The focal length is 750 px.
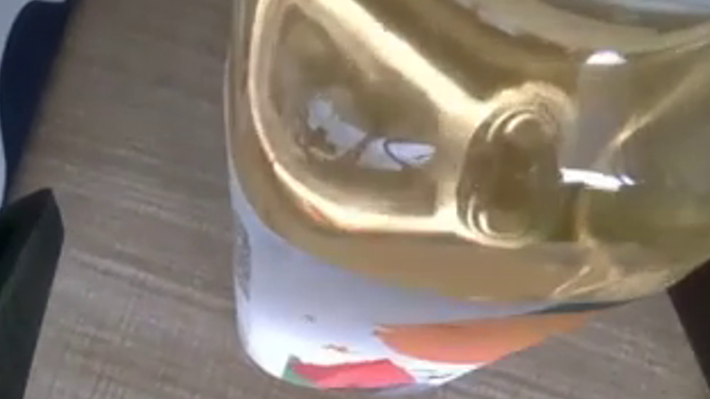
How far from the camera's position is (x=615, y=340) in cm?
22.4

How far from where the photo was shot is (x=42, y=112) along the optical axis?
224 millimetres

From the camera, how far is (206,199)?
8.71 inches

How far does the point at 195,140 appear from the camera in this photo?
0.228 m

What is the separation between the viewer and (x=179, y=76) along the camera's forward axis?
23.4 cm

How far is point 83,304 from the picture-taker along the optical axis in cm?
20.5

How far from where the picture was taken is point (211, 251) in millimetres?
216

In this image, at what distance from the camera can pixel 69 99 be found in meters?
0.227

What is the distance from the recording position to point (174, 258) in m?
0.213

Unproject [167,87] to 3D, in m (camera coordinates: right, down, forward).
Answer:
(-0.059, -0.035, 0.232)
